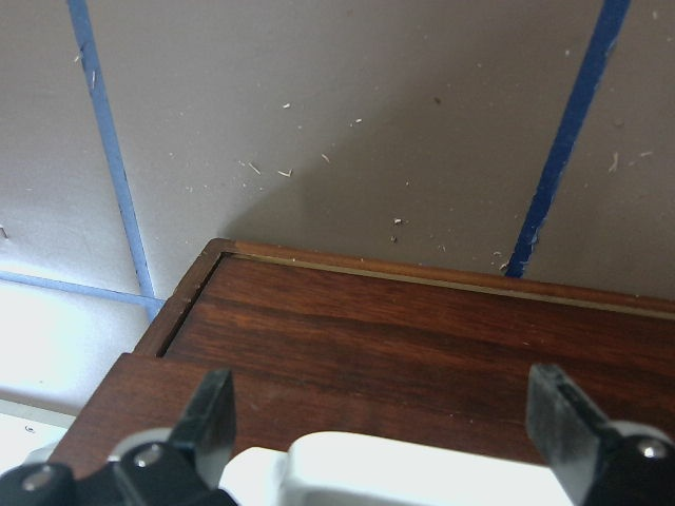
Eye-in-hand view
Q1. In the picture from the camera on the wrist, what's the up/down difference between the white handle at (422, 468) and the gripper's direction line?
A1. down 4.3 centimeters

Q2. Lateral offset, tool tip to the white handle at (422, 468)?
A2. right 1.6 centimeters

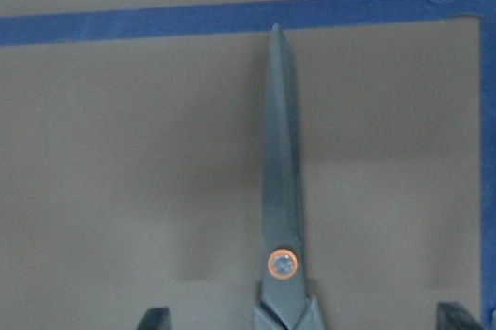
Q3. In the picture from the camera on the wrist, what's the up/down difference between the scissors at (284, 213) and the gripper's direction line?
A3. up 3.9 centimeters

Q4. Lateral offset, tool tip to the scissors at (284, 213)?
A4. left 0.6 centimeters

